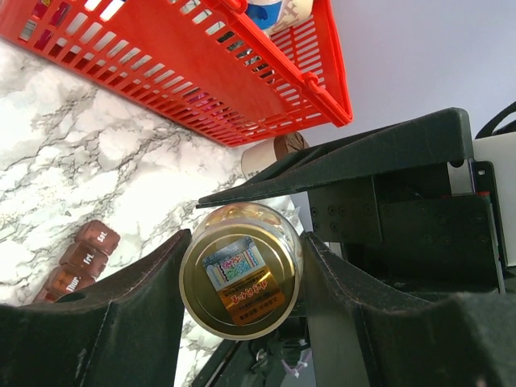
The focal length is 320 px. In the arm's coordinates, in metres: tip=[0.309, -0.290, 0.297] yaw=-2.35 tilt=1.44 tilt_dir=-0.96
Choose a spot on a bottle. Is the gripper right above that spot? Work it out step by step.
Bottle: pixel (240, 278)
Where the gripper would land: (17, 297)
Gap right in the image ~ -0.027 m (measured in the arm's xy plane; from this camera angle, the point appears right of the landing spot)
Gap up in the image ~ -0.027 m (measured in the arm's xy plane; from this camera angle, the point appears above the landing spot)
Image right, in the arm's axes = (cos(yaw), sin(yaw)) = (cos(-2.35), sin(-2.35)) = (-0.703, -0.711)
Image up, in the arm's axes = (-sin(yaw), cos(yaw)) = (0.711, -0.703)
Move = gap right * image right + gap up * image up = -0.027 * (-0.703, -0.711) + (-0.027) * (0.711, -0.703) = (0.000, 0.038) m
New position = tip + move = (0.309, -0.290) + (0.000, 0.038) = (0.309, -0.252) m
Length of the move = sqrt(0.000**2 + 0.038**2) = 0.038 m
Lined up (within 0.02 m)? 0.038 >= 0.02, so no
